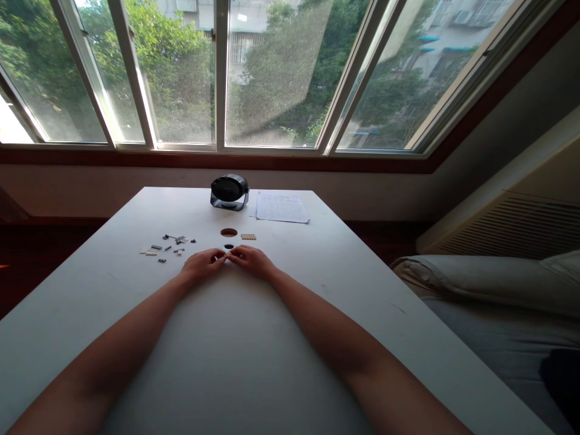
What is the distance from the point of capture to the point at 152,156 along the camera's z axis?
1117mm

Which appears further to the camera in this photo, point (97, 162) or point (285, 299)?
point (97, 162)

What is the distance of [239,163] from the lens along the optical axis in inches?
53.80

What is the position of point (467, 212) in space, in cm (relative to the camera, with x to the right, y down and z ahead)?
(133.1, -5.5, 202.8)

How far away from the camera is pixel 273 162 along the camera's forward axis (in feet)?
4.752

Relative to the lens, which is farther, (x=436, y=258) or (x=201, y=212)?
(x=436, y=258)

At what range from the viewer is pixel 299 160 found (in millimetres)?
1472

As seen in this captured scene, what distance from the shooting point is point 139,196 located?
745 mm

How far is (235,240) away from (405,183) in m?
1.925

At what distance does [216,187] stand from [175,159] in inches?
32.89

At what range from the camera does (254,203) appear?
0.854 metres

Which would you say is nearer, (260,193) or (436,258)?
(260,193)

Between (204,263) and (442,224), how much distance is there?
2.302 metres

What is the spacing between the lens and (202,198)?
0.840 metres

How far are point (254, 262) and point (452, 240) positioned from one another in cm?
217.5

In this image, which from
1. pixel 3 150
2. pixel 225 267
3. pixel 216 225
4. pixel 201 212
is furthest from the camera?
pixel 3 150

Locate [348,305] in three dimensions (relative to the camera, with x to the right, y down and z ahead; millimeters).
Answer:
(125, 268, 501)

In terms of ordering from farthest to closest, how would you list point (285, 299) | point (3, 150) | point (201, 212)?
point (3, 150)
point (201, 212)
point (285, 299)

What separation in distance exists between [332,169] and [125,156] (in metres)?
1.601

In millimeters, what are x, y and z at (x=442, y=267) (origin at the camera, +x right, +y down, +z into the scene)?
(665, 309, 1145)

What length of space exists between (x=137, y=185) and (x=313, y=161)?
4.595ft

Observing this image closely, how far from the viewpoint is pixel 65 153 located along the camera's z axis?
93.6 cm

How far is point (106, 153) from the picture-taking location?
101.2 cm
